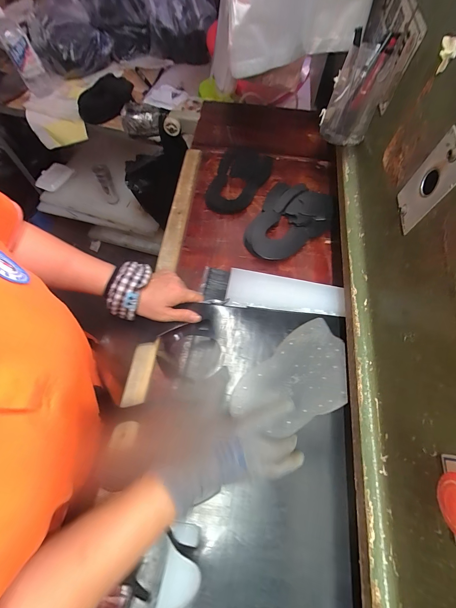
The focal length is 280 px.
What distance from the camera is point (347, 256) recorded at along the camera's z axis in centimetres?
43.0

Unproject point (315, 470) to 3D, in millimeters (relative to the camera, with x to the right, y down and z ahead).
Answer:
(157, 300, 509)

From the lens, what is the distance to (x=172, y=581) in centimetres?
31.6

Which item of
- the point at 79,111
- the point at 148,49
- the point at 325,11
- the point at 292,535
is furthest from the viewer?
the point at 148,49

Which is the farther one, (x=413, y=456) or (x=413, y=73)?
(x=413, y=73)

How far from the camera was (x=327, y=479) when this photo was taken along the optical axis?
0.49 meters

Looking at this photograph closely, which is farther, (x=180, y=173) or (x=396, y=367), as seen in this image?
(x=180, y=173)

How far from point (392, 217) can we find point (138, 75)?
1.19 m

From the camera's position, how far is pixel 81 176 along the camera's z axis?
137.5cm

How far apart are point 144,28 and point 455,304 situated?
134.8 centimetres

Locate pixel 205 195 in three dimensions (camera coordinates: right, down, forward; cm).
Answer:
(-4.9, -23.1, 58.9)

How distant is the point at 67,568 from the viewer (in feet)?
0.82

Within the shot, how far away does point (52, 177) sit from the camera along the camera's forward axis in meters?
1.39

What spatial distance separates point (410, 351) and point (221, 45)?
0.70 metres

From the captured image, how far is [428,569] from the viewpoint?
0.762 ft

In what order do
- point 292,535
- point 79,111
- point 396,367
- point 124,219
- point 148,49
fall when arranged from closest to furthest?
point 396,367 → point 292,535 → point 79,111 → point 148,49 → point 124,219

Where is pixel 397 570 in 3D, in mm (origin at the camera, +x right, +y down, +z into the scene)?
(162, 254, 270)

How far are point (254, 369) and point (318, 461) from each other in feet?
0.87

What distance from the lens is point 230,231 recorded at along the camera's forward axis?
556 mm

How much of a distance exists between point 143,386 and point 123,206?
1166 mm

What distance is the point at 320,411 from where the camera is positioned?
1.211ft

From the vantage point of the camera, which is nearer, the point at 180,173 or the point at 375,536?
the point at 375,536

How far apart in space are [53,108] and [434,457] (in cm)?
133.7
